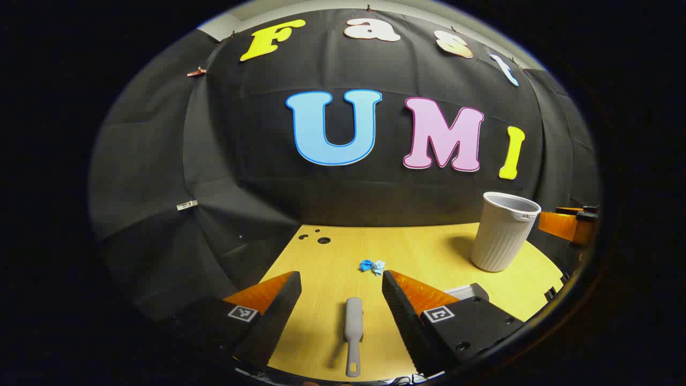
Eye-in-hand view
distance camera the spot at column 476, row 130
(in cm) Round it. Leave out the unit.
44
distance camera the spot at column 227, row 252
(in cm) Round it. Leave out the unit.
58
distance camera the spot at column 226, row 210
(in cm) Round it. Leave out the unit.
58
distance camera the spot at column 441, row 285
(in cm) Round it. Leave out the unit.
35
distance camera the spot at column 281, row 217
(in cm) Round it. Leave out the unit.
70
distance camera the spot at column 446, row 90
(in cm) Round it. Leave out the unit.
41
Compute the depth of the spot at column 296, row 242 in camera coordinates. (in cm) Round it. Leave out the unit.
63
